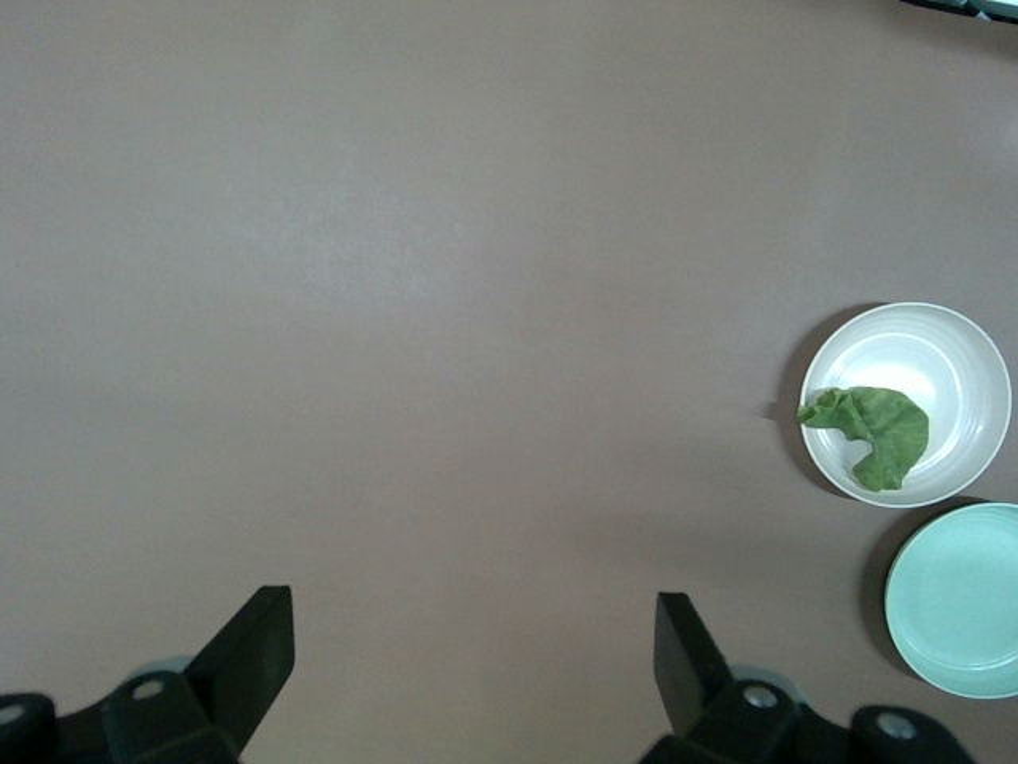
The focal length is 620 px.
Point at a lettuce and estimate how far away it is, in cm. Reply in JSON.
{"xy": [874, 432], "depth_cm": 59.2}
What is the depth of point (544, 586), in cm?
63.4
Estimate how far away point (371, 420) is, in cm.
62.7
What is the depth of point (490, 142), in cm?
60.0
